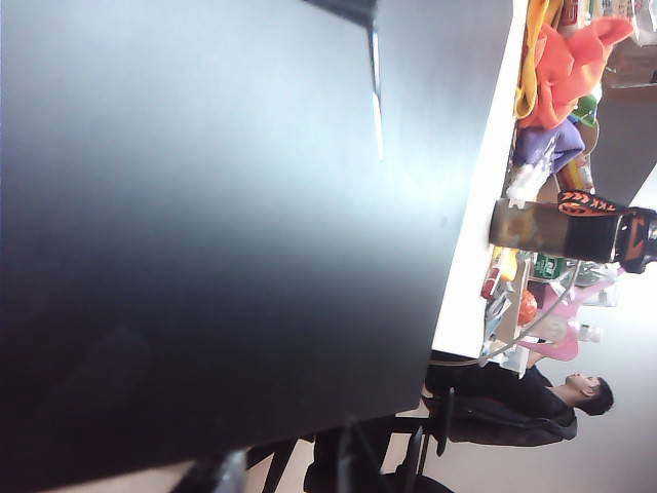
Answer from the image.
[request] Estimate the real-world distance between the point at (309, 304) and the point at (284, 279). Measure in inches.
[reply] 0.6 inches
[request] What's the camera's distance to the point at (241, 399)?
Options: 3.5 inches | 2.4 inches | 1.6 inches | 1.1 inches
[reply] 3.5 inches
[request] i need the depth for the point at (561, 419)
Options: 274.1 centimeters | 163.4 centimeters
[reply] 274.1 centimeters
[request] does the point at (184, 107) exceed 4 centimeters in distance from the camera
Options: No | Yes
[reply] Yes
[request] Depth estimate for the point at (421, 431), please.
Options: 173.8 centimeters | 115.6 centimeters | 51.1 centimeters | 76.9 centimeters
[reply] 115.6 centimeters
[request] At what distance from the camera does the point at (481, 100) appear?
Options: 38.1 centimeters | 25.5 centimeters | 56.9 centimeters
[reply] 25.5 centimeters
